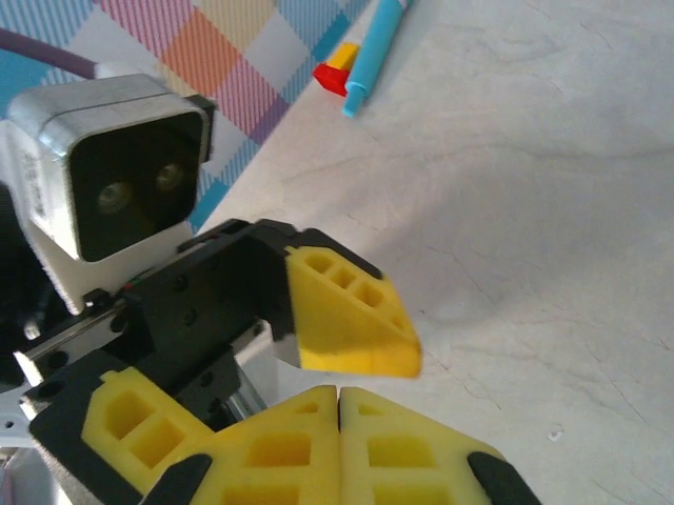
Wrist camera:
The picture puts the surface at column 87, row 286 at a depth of 13.9 centimetres.
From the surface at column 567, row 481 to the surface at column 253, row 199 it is 47.0 centimetres.
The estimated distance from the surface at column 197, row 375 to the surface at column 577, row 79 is 41.3 centimetres.
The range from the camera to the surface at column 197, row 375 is 16.0 centimetres.
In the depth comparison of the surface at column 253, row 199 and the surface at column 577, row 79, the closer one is the surface at column 577, row 79.
